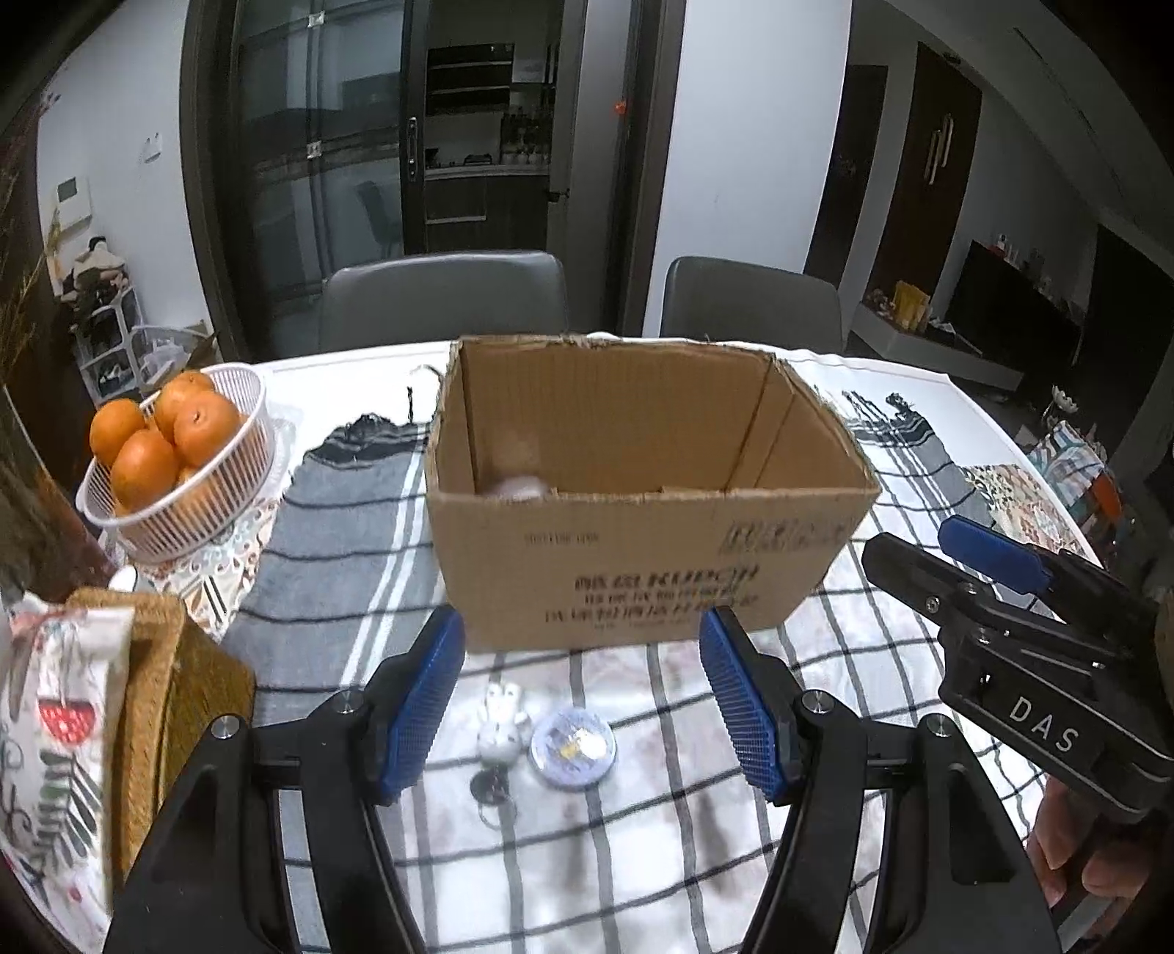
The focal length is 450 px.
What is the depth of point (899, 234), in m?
1.869
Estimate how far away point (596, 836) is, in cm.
20.3
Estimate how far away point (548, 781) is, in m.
0.226
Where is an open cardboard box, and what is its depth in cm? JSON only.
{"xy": [646, 566], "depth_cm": 21.7}
